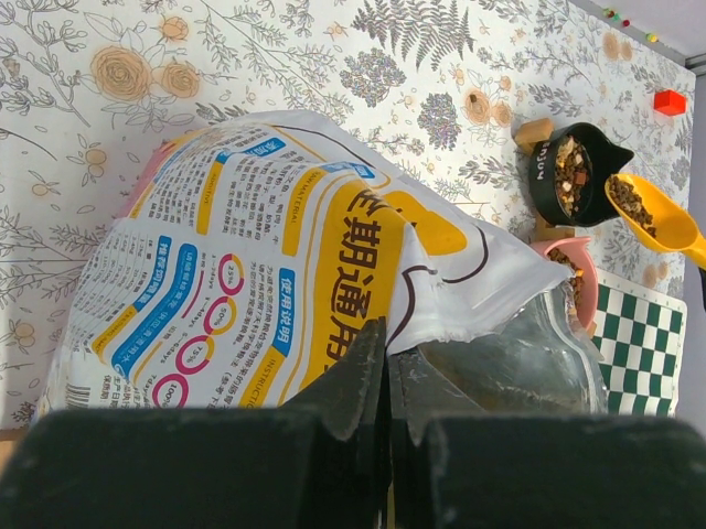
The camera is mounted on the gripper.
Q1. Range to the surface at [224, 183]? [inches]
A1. 9 inches

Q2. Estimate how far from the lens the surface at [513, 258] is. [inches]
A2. 6 inches

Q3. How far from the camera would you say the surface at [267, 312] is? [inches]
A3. 8 inches

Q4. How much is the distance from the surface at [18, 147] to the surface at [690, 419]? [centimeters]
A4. 100 centimeters

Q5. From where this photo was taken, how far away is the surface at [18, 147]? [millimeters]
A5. 340 millimeters

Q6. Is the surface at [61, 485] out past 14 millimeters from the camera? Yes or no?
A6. yes

